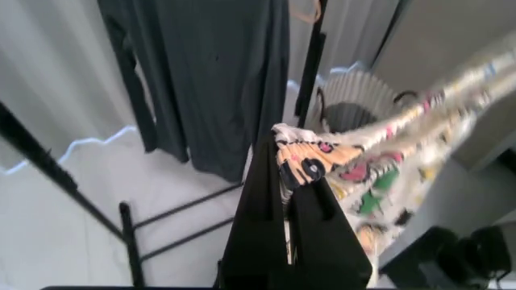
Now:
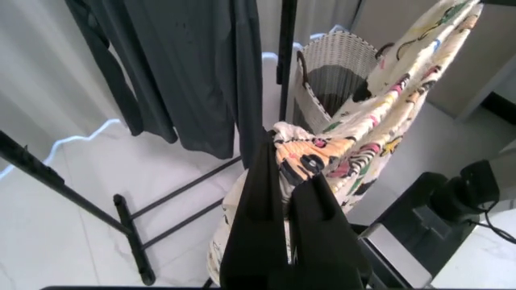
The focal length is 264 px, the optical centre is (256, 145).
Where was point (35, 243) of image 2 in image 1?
[37, 240]
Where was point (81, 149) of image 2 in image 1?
[95, 152]
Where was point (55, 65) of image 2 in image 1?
[86, 71]
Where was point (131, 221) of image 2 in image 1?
[133, 231]
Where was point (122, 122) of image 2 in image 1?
[139, 131]
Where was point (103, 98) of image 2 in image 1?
[125, 107]
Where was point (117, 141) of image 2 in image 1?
[131, 149]
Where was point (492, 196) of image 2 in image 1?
[504, 265]
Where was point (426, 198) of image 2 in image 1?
[433, 254]
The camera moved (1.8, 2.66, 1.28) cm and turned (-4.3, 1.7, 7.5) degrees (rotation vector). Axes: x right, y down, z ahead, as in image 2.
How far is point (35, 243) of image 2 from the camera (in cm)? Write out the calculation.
Match in image 1: (37, 240)
Lens distortion: small
With the camera's turn undone = (37, 240) rotated by (4.3, -1.7, -7.5) degrees = (43, 248)
Shift in x = 43 − 35 = 8 px, too small to triangulate
Depth by eye ≈ 102.6 cm
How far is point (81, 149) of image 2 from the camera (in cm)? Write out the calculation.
Match in image 1: (95, 152)
Lens distortion: small
With the camera's turn undone = (95, 152) rotated by (4.3, -1.7, -7.5) degrees = (85, 154)
Shift in y = 154 − 149 = 5 px, too small to triangulate
Depth by eye ≈ 128.3 cm
